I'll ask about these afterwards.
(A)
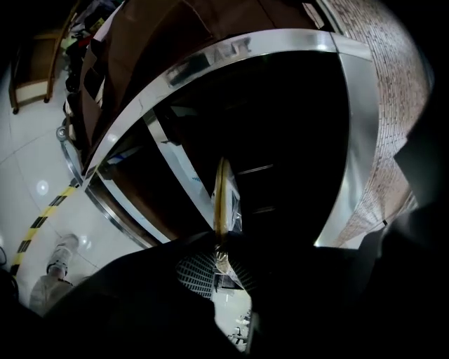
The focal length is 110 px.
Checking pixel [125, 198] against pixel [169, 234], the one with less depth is pixel [125, 198].
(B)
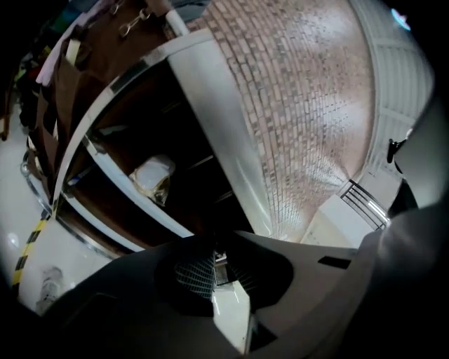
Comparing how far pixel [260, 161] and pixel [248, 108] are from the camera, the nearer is pixel [248, 108].
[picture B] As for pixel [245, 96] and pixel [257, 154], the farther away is pixel [257, 154].
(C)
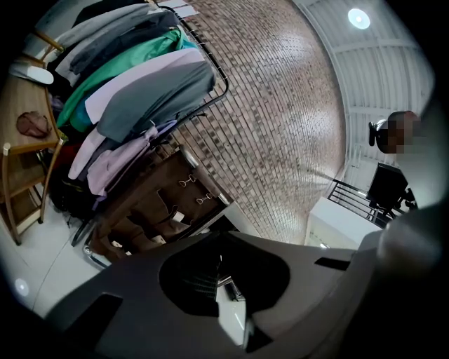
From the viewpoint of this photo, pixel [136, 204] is 33.6 cm away.
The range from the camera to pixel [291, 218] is 181.8 cm.
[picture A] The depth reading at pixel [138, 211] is 26.7 cm.
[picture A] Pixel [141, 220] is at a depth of 28.2 cm.
